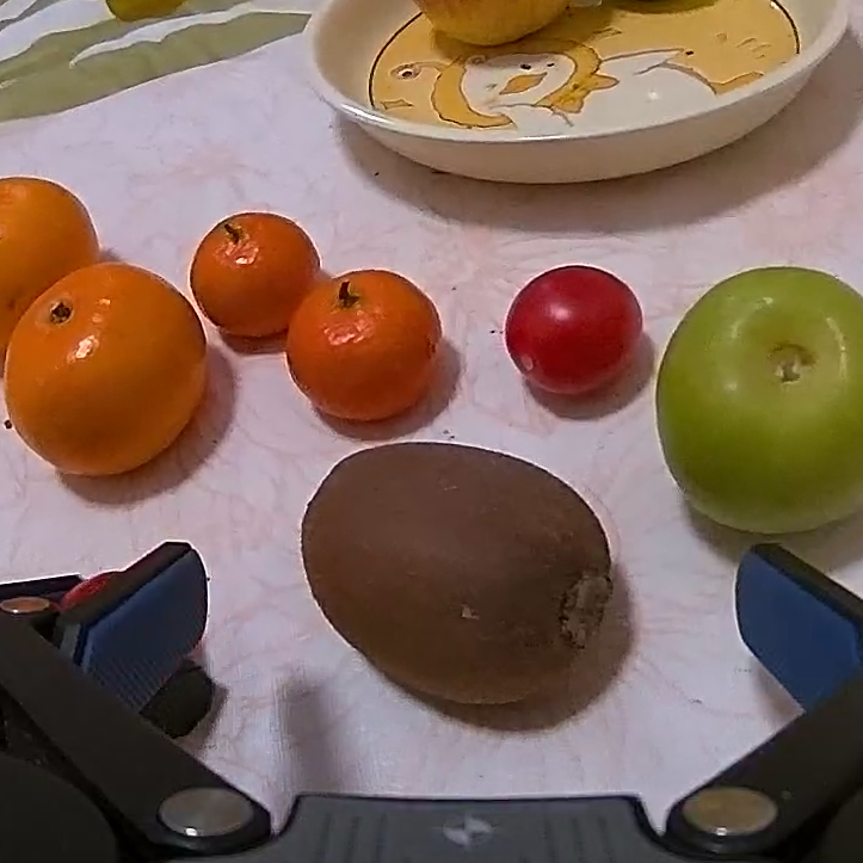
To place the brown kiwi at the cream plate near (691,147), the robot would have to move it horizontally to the right in the image.
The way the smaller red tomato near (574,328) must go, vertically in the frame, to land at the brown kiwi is down.
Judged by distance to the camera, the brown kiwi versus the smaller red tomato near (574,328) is closer.
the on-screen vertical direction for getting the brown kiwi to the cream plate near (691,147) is up
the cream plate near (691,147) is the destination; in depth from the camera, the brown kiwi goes farther
